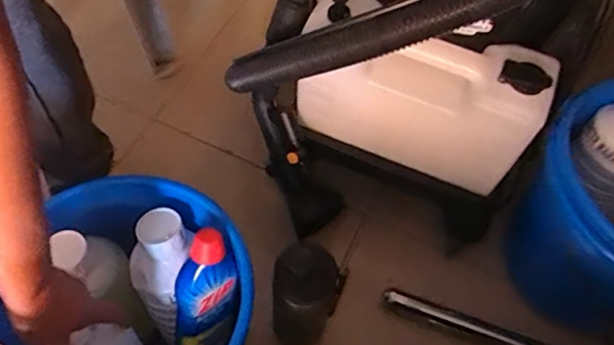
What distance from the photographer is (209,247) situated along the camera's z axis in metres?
0.533

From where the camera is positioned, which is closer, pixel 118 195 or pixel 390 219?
pixel 118 195

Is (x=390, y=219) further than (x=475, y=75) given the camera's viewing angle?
Yes

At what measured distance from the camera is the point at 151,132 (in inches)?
36.29

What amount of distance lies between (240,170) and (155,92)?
205mm

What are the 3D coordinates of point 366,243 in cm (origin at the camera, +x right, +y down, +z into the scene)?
(9.3, 11.0, 85.8)

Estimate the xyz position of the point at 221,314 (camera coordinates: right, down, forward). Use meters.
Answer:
(-0.093, 0.154, 0.603)

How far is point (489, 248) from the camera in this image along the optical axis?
0.840 metres

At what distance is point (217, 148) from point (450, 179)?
387 mm

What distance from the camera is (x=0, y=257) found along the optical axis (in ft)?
1.252

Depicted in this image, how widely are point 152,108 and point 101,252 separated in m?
0.381

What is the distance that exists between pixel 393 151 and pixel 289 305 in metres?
0.244

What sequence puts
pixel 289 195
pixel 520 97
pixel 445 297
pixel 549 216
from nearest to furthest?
pixel 520 97
pixel 549 216
pixel 289 195
pixel 445 297

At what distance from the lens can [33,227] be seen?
37.2cm

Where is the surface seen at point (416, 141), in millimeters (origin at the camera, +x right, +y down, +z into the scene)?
(137, -39, 677)

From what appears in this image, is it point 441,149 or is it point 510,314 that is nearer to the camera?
point 441,149

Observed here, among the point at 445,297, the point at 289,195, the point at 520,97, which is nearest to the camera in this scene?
the point at 520,97

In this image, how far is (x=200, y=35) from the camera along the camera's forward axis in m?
1.041

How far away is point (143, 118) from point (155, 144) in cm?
4.9

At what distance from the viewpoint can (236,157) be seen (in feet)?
2.926

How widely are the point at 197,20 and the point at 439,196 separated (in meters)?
0.607

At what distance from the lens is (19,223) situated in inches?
14.11

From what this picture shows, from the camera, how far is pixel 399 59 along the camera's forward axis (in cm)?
61.1
